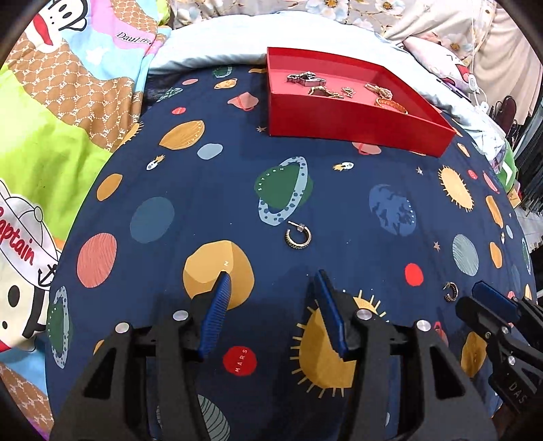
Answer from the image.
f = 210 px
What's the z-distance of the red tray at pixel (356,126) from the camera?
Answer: 18.5 centimeters from the camera.
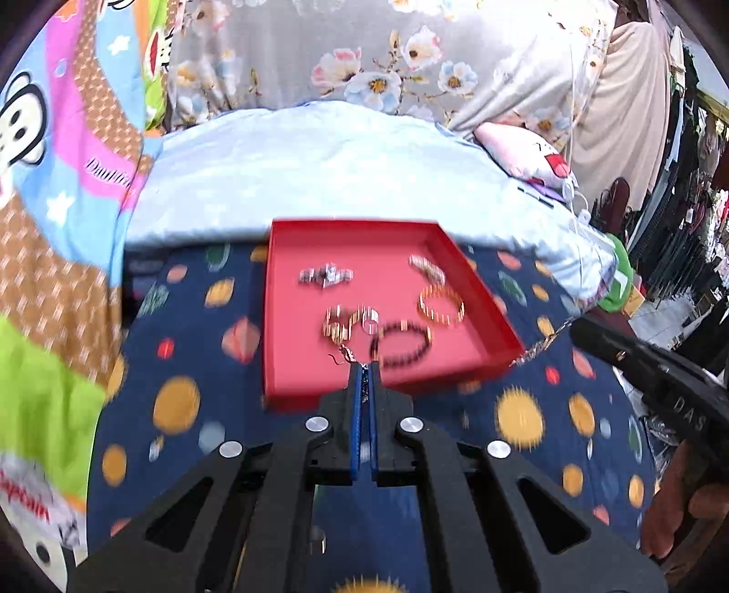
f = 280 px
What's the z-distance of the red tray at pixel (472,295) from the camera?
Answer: 32.8 centimeters from the camera.
